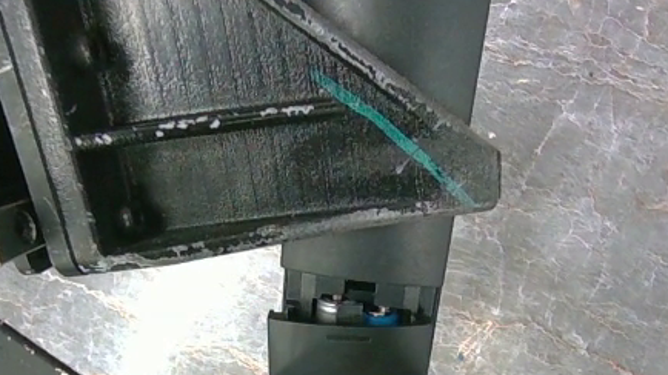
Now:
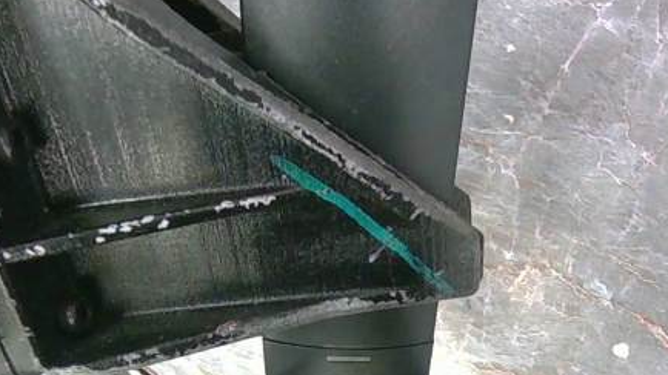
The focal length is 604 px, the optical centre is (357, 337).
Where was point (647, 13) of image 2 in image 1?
[603, 108]
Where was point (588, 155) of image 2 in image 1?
[561, 224]
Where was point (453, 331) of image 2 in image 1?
out of view
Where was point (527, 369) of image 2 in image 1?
out of view
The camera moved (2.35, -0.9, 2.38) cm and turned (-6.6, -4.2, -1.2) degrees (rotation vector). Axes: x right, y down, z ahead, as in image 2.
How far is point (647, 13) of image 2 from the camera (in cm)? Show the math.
Same point in image 1: (603, 108)
Lens distortion: small
Corrected for the turn = (603, 108) rotated by (6.6, 4.2, 1.2) degrees = (677, 21)
Parallax in x = 677 - 647 = 30 px
Pixels from centre = 677 - 357 = 320 px
Depth = (focal length * move right - pixels from centre * move ahead) / parallax = (604 * 2.35 - 320 * 2.38) / 30 = (1419.4 - 761.6) / 30 = 657.8 / 30 = 21.9 cm
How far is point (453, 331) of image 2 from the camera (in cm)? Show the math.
Same point in image 1: out of view, so can't triangulate
Estimated depth ~ 27.5 cm
